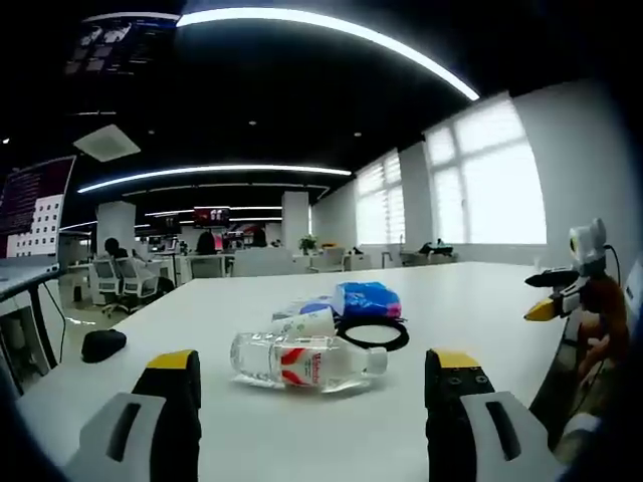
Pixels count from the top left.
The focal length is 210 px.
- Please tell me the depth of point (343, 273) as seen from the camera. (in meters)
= 1.24
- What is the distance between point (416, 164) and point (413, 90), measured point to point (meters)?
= 1.28
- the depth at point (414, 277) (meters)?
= 0.96
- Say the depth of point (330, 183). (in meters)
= 5.62
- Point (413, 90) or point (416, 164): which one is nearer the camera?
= point (413, 90)
